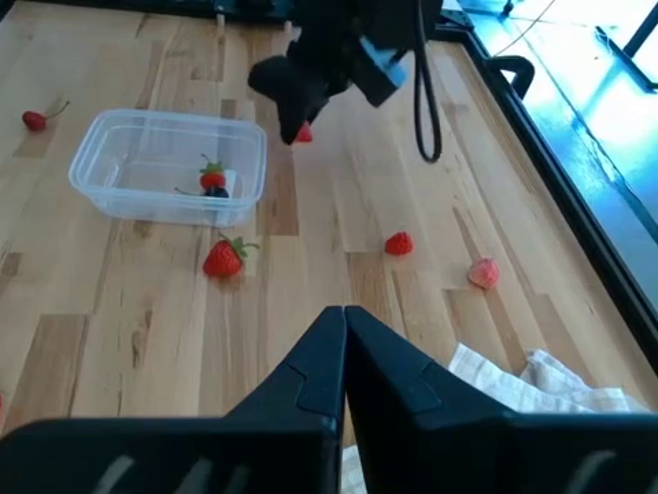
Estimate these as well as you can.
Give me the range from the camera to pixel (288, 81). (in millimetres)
414
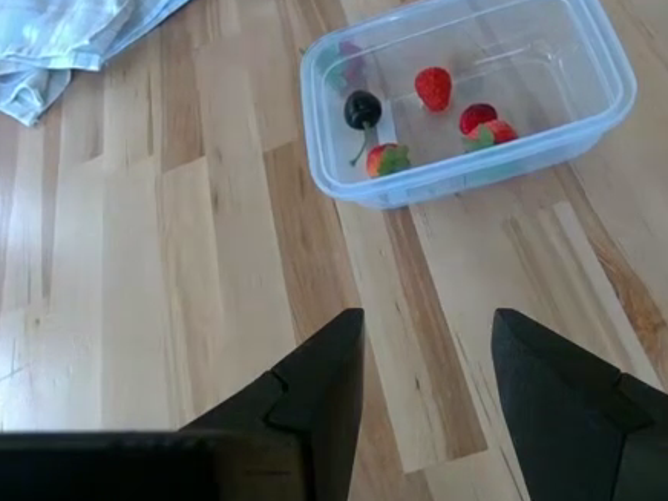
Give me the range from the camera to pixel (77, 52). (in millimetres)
451
